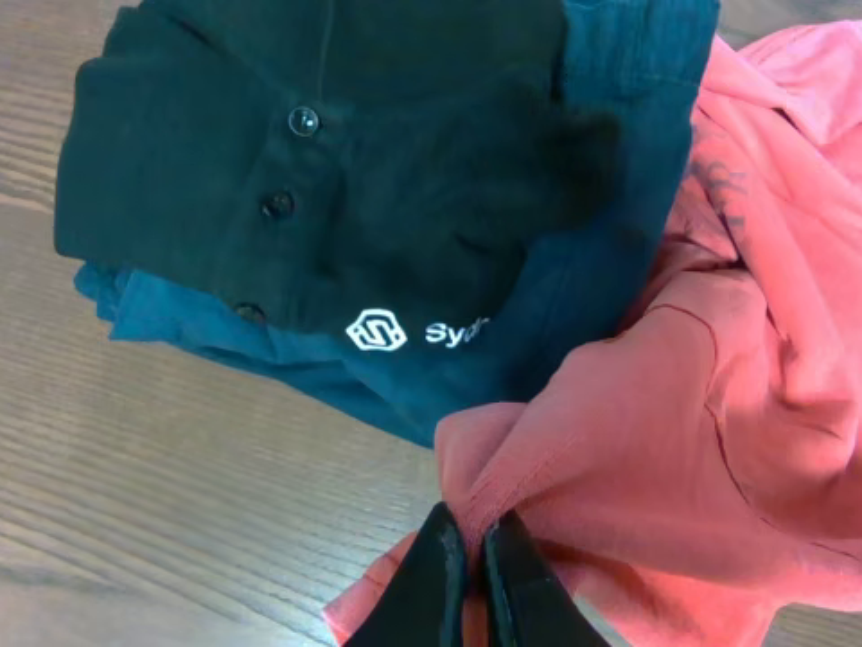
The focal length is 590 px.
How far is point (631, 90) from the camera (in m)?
0.270
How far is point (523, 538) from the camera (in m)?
0.077
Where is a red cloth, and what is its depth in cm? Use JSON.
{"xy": [767, 455], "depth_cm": 26.5}
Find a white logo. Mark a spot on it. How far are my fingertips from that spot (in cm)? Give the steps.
Where the fingertips would meet: at (469, 531), depth ≈ 9.5 cm
White logo: at (376, 333), depth ≈ 23.4 cm
Ahead = object depth - fingertip depth = 23.4 - 9.5 = 13.9 cm
Right of the fingertips ≈ -3.9 cm
Down from the fingertips ≈ -3.0 cm
Straight-line distance = √(ahead² + right² + down²) = √(13.9² + (-3.9)² + (-3.0)²) = 14.7 cm
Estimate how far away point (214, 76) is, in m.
0.232
